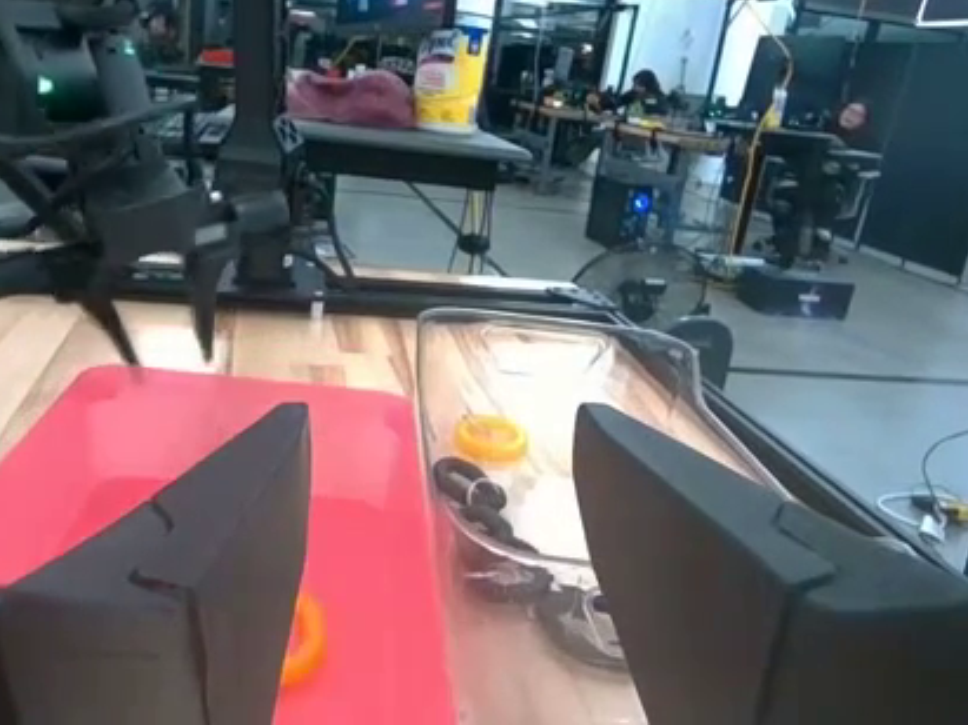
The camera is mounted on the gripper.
<question>Do you know how far the fingertips are from the orange keychain near (314, 646)?</question>
<answer>0.268 m</answer>
